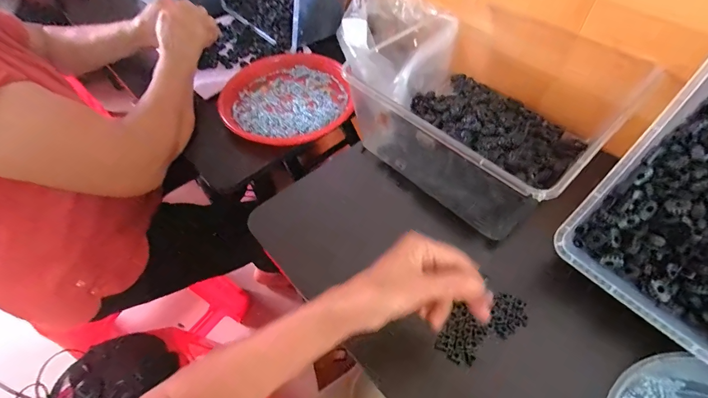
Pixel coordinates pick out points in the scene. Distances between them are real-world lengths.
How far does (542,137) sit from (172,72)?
623 millimetres

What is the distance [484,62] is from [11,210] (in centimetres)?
75.3

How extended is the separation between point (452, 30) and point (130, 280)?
730 mm

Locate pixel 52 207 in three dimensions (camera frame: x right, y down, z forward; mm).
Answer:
(-433, 12, 501)

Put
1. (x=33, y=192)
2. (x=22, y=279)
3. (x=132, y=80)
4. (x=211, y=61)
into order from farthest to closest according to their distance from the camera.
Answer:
(x=132, y=80), (x=211, y=61), (x=22, y=279), (x=33, y=192)

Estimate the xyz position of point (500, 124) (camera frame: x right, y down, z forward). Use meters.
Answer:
(0.213, -0.107, 0.505)

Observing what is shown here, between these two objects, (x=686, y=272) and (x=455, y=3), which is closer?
(x=686, y=272)

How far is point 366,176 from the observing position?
57.8 cm

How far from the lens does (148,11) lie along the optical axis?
0.673m

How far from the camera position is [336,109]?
61.7cm

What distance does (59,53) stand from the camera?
0.733m

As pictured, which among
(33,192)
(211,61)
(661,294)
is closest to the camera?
(661,294)

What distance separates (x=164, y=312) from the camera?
1144 mm

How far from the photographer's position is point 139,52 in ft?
2.497

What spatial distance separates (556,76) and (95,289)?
0.849 metres

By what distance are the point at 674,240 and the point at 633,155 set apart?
4.18 inches

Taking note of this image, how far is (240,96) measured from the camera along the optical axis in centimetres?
65.4

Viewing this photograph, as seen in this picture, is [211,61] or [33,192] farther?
[211,61]

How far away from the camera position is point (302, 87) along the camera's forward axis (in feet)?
2.172

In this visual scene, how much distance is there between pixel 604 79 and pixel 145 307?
129.2cm

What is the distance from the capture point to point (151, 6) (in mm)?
668

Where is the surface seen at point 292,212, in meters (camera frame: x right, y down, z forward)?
(-0.097, 0.021, 0.547)
